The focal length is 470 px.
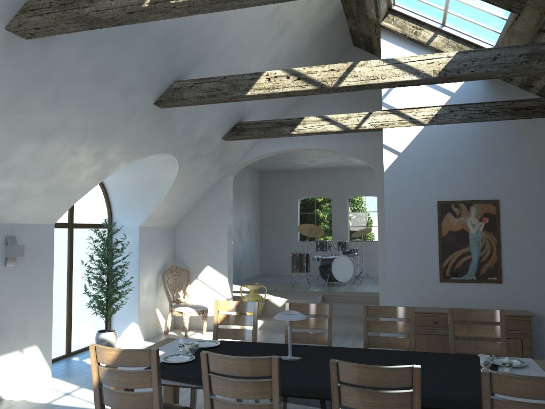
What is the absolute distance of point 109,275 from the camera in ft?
21.8

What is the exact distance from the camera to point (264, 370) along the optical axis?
2.60m

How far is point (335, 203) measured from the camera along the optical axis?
13.0 meters

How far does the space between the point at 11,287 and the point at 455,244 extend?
5.23 m

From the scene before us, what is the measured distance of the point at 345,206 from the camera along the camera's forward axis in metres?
12.9

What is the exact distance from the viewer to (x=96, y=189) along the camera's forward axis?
285 inches

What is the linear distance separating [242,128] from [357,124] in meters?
1.68

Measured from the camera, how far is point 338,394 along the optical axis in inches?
98.8

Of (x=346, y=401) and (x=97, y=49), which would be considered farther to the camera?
(x=97, y=49)

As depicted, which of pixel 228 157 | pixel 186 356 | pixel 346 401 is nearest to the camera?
pixel 346 401

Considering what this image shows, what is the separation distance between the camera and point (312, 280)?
456 inches

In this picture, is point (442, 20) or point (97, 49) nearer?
point (97, 49)

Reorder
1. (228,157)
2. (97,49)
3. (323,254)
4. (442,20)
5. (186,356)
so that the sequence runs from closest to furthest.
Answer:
1. (186,356)
2. (97,49)
3. (442,20)
4. (228,157)
5. (323,254)

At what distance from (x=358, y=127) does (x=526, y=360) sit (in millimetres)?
3817

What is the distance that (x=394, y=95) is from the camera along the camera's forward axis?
637cm

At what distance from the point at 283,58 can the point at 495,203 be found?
11.0 feet

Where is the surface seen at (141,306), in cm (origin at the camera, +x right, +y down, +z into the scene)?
(-206, 160, 741)

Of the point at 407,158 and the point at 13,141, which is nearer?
the point at 13,141

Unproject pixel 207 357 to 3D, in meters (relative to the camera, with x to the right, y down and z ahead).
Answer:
(-0.37, 0.88, 2.71)

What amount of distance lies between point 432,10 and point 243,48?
8.03 feet

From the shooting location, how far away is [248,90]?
15.9 feet

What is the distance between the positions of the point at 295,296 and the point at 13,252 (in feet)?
17.6

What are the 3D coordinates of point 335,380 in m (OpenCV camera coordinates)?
(0.33, 0.93, 2.50)
